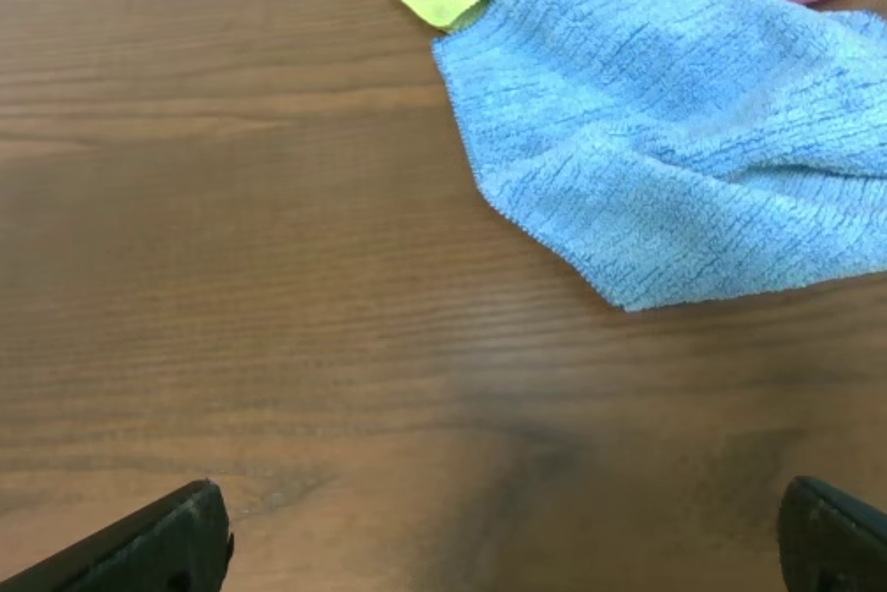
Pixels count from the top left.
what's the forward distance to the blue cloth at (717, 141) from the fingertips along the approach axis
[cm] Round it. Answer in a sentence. Along the tool axis, the blue cloth at (717, 141) sits beyond the tool tip by 15 cm.
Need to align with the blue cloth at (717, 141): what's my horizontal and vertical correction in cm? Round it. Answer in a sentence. The alignment correction needed for the blue cloth at (717, 141) in the gripper's own frame is 8 cm to the right and 4 cm up.
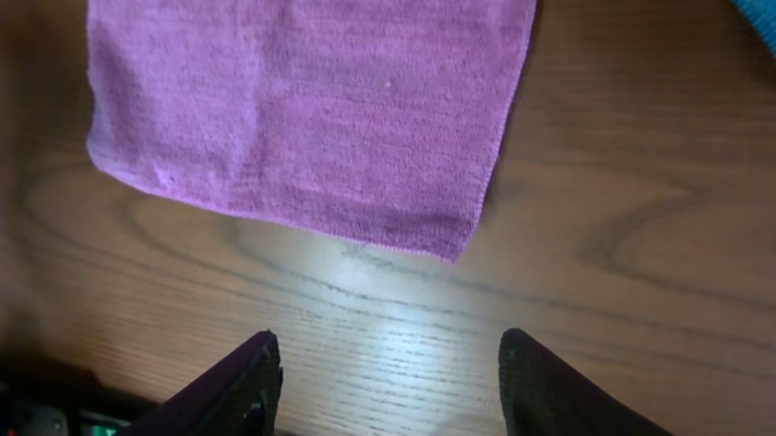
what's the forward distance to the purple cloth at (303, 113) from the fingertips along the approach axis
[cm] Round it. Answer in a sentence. Along the tool axis, the purple cloth at (303, 113) sits beyond the tool tip by 17 cm.
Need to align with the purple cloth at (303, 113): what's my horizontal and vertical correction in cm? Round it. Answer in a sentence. The alignment correction needed for the purple cloth at (303, 113) in the gripper's own frame is 5 cm to the left and 3 cm up.
